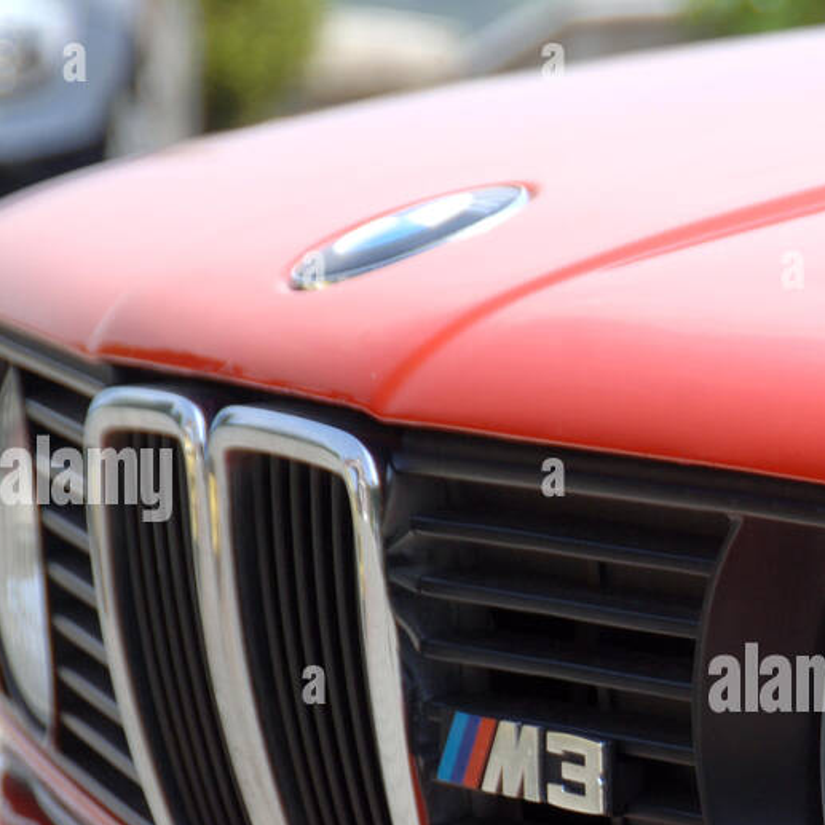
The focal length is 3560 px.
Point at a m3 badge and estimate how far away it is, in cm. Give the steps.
Location: (525, 761)
Opposite edges: (442, 744), (607, 781)
Apparent size = √((607 - 442)² + (781 - 744)²) = 169 px
True size ≈ 5.6 cm
Distance = focal length × true size / apparent size = 3560 × 5.6 / 169 = 118.0 cm
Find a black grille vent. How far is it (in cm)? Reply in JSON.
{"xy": [589, 678], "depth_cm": 116.3}
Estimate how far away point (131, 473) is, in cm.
131.4
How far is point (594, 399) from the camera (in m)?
1.120
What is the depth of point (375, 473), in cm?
117.9
